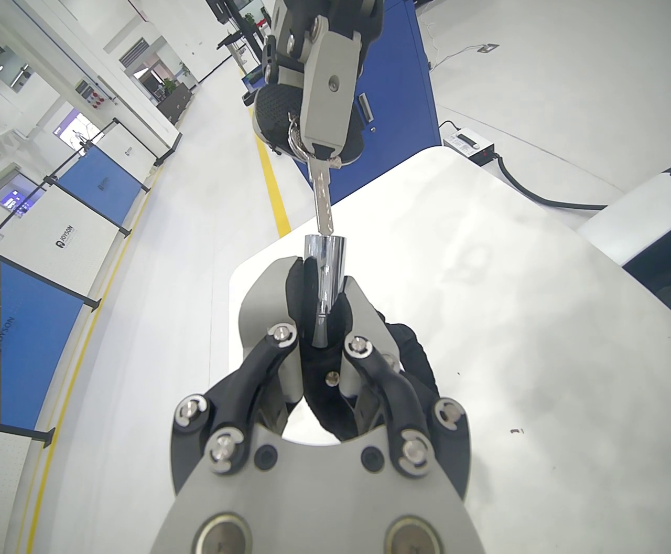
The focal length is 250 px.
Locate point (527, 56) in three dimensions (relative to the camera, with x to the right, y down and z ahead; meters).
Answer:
(1.394, -1.520, 1.527)

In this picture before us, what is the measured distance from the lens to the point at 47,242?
269.3 cm

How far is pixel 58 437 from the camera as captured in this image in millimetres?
1839

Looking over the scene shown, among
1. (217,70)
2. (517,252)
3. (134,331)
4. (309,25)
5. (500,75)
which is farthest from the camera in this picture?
(217,70)

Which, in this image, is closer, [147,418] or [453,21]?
[147,418]

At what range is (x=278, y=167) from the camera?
93.41 inches

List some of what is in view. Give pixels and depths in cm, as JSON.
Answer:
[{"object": "lock", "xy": [325, 272], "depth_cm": 10.9}, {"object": "key", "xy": [323, 201], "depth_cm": 12.0}]

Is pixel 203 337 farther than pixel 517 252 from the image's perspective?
Yes

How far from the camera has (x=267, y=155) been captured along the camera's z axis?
2.669 metres

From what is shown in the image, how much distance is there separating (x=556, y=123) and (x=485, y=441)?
1.644 meters

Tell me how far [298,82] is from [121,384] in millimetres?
2336

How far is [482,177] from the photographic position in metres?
0.442

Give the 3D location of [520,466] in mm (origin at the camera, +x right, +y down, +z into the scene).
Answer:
(198, 183, 231)

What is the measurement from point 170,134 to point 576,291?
22.813ft

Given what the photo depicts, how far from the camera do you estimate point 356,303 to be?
0.108 m

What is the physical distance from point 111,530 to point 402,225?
1970 millimetres

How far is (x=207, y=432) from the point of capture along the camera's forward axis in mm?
69

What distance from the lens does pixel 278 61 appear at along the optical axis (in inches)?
4.72
